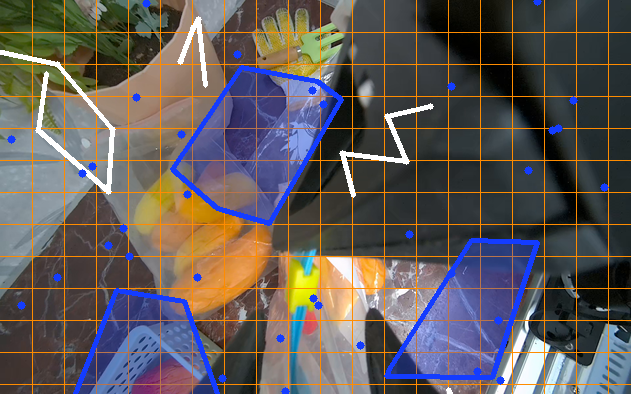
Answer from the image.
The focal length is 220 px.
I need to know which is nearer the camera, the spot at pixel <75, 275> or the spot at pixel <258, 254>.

The spot at pixel <258, 254>.

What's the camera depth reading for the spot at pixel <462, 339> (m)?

0.313 meters.

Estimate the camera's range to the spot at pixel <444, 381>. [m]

0.303 meters.

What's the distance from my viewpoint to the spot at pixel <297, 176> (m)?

0.083 meters.

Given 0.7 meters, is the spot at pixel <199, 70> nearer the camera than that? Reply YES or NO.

YES.

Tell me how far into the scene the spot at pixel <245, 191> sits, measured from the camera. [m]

0.337 meters.

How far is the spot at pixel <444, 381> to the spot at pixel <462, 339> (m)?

0.059 meters.

